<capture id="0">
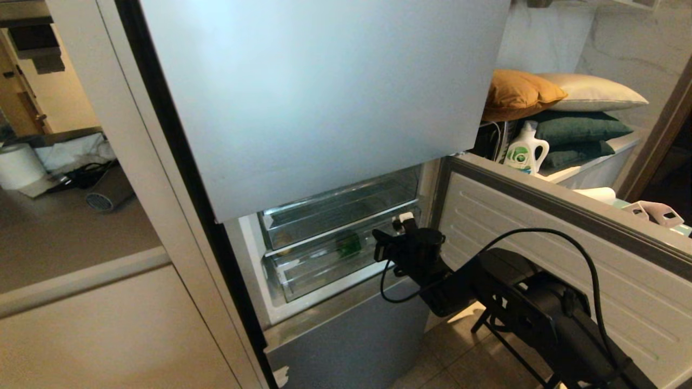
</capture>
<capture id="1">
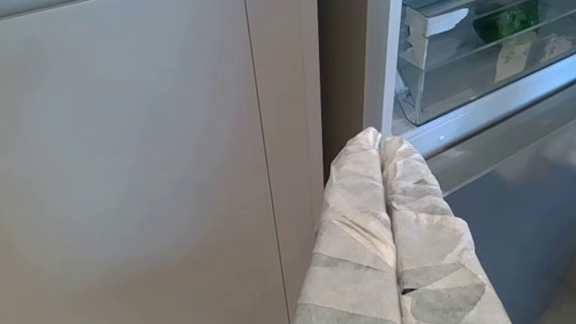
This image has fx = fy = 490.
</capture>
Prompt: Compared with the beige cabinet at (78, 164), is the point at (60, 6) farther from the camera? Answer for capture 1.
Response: No

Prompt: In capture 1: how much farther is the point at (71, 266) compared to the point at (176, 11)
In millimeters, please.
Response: 84 mm

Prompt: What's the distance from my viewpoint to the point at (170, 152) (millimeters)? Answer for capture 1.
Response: 460 mm

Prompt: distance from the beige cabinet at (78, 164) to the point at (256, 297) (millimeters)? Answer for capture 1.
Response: 322 mm

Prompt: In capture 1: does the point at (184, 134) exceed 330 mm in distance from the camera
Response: Yes

